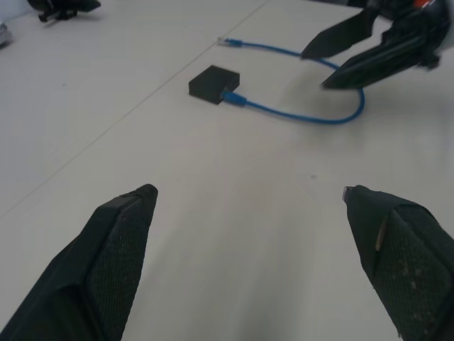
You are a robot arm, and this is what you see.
the small black box grip opening:
2.0 inches
camera depth of the small black box:
13.1 inches
